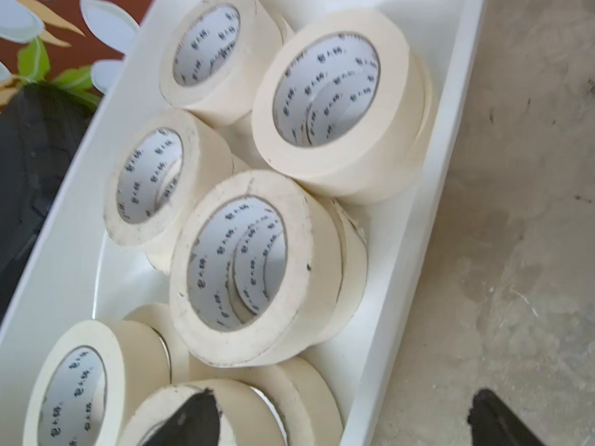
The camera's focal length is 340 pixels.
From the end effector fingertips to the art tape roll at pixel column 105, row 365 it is 0.232 m.
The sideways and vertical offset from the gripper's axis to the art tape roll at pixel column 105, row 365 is 0.170 m left and 0.112 m down.
